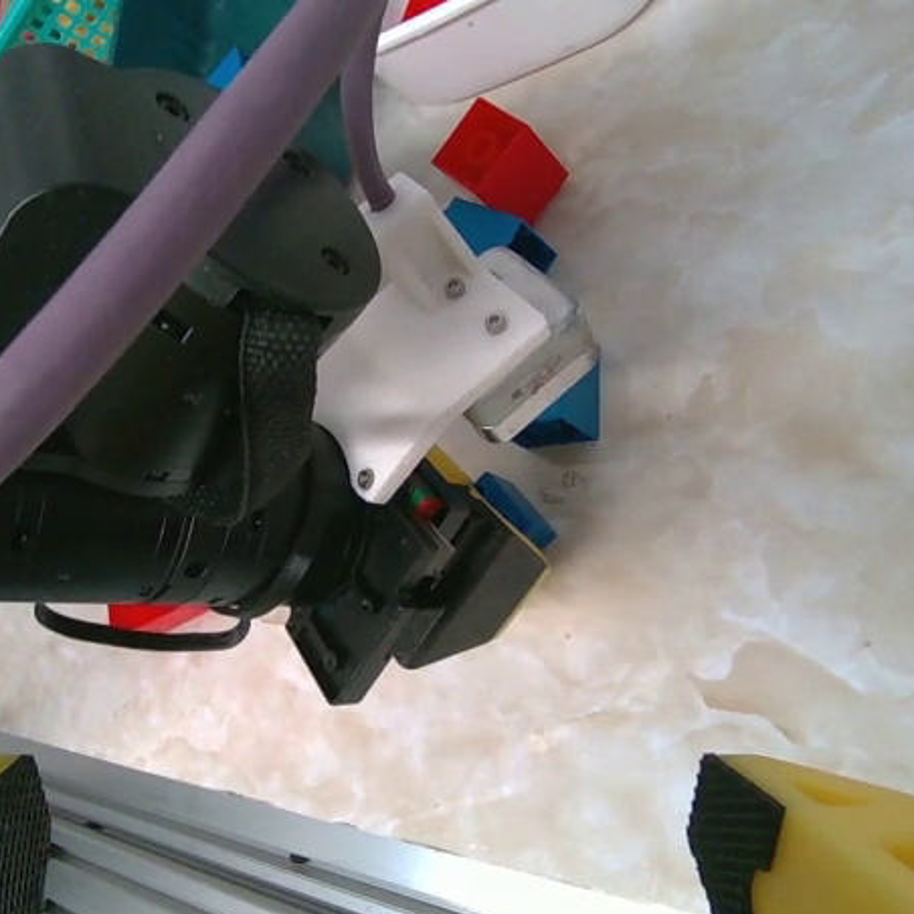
Distance from the claw tips to the small blue brick @ (508,490) is estimated at 21.7 cm.
